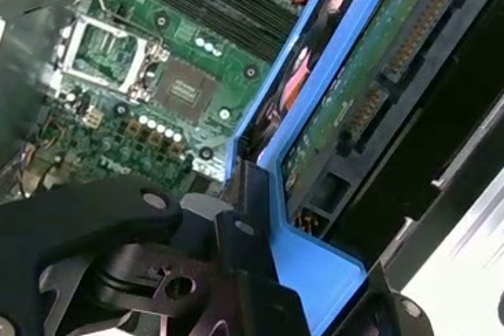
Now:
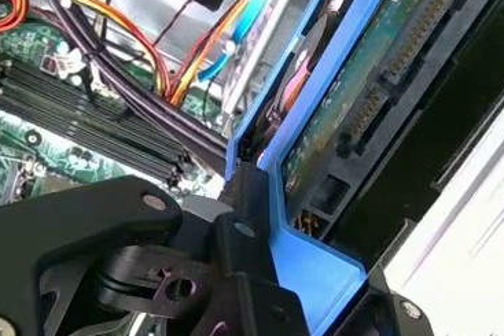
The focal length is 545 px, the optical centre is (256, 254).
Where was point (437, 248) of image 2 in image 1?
out of view
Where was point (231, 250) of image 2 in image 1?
on the gripper
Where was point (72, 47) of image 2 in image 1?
out of view
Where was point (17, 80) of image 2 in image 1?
out of view
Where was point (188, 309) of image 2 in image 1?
on the gripper
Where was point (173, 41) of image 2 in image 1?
out of view
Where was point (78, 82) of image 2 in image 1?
out of view
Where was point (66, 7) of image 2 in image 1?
out of view
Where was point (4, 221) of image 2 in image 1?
on the gripper
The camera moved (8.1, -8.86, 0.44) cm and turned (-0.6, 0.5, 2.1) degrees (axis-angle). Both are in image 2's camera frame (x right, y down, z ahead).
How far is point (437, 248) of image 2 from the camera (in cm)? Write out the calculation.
In image 1: out of view, so can't triangulate
Estimated depth: about 47.6 cm
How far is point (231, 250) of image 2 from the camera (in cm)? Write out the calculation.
In image 1: it moves with the camera, so can't triangulate
Estimated depth: about 10.8 cm
